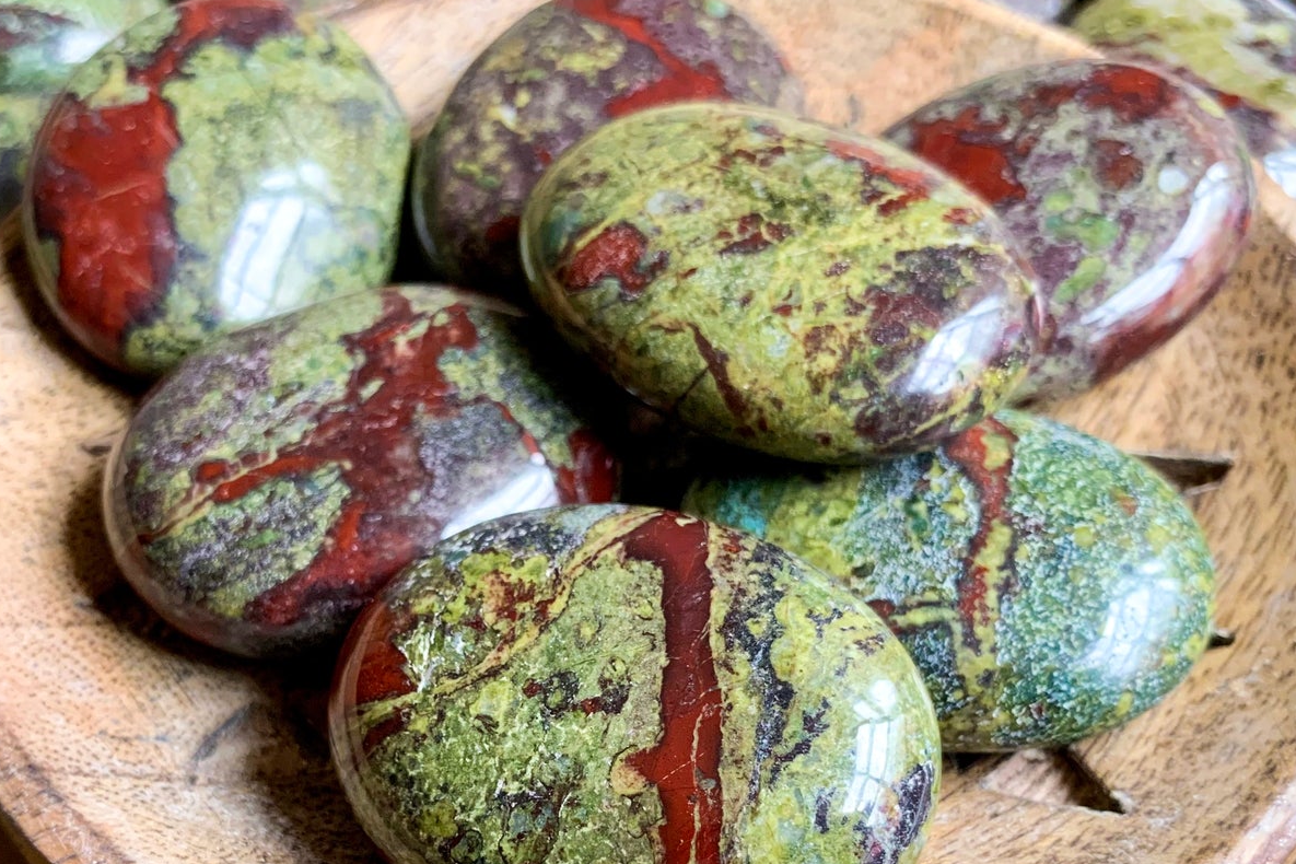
Estimate how far from the lens the wooden bowl located at (1005, 855) is.
[a] 0.077 m
[b] 0.261 m
[c] 0.174 m
[d] 0.116 m
b
What's the 3D distance the wooden bowl located at (1005, 855) to the dragon blood jasper palm stone located at (633, 742)?
[a] 0.050 m
[b] 0.071 m
a
